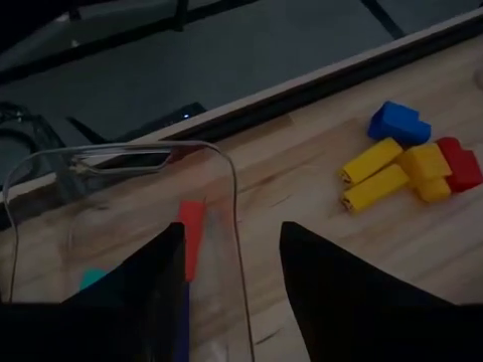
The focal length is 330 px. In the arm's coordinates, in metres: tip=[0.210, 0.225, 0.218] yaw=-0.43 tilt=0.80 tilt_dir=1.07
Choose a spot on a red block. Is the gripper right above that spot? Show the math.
Red block: pixel (465, 179)
Spot straight below the gripper: (204, 305)
Error right in the image: about 0.268 m
Error up in the image: about 0.119 m
Image right, in the arm's axes = (cos(yaw), sin(yaw)) = (cos(-0.43), sin(-0.43)) = (0.909, -0.417)
Image up, in the arm's axes = (-sin(yaw), cos(yaw)) = (0.417, 0.909)
Move = error right * image right + error up * image up = 0.268 * (0.909, -0.417) + 0.119 * (0.417, 0.909) = (0.293, -0.004) m
New position = tip + move = (0.210, 0.225) + (0.293, -0.004) = (0.503, 0.221) m
Distance to move = sqrt(0.293^2 + (-0.004)^2) = 0.293 m
Lined up (within 0.02 m)? 0.293 >= 0.02, so no
